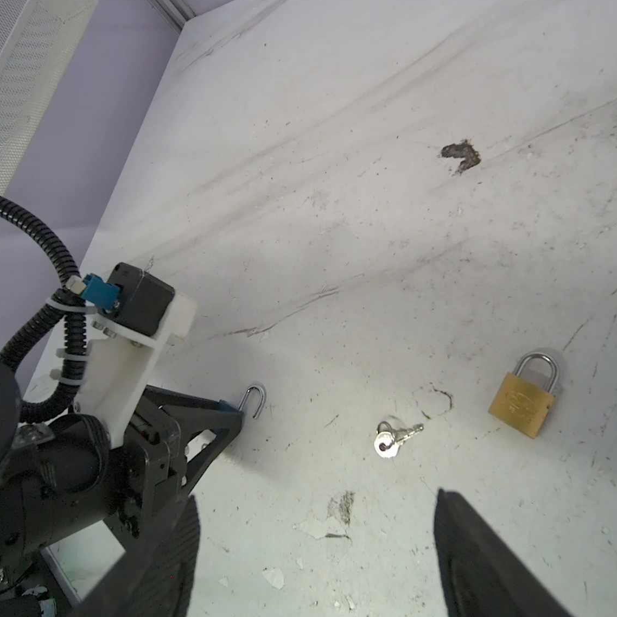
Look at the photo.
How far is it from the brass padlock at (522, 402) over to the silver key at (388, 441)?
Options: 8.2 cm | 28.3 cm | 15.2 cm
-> 8.2 cm
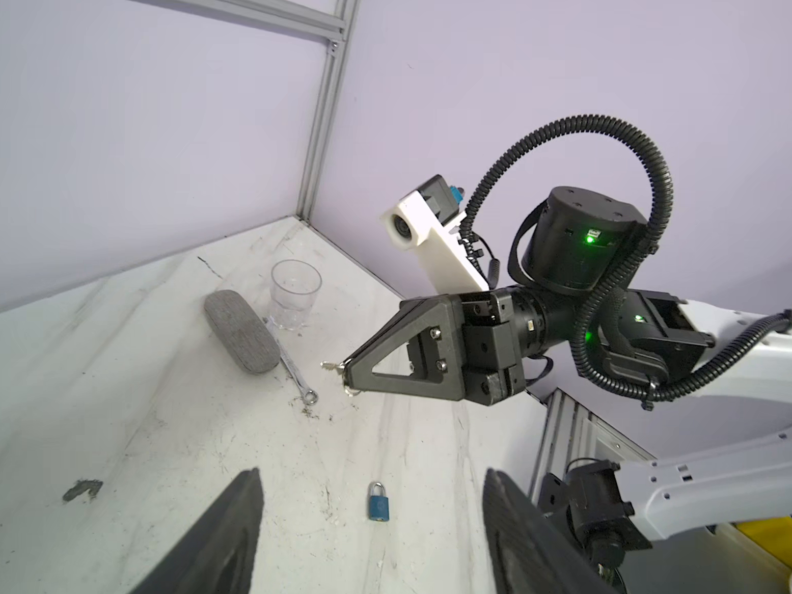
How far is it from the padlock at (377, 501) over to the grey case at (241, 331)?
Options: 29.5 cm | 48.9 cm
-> 29.5 cm
